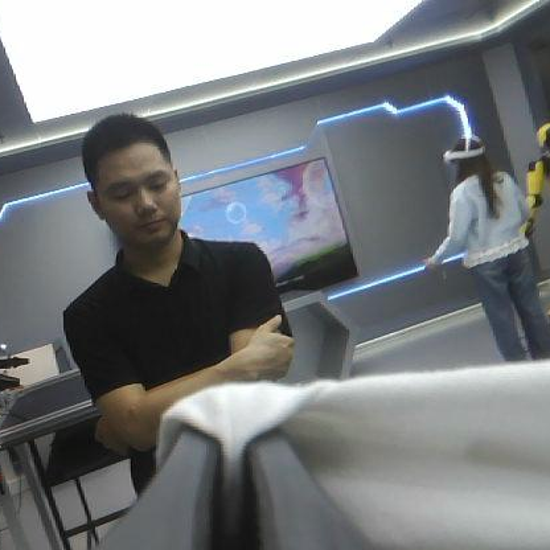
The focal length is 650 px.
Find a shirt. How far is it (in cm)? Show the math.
Position in the image: (134, 329)
Endpoints: (68, 344), (270, 272)
Span in the image = sqrt((270 - 68)**2 + (344 - 272)**2) = 214 px
Physical span ~ 39.5 cm
Depth = focal length * physical span / span in the image = 650 * 39.5 / 214 = 120.0 cm
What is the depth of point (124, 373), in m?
1.131
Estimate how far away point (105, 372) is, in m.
1.132
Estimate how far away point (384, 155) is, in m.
4.909
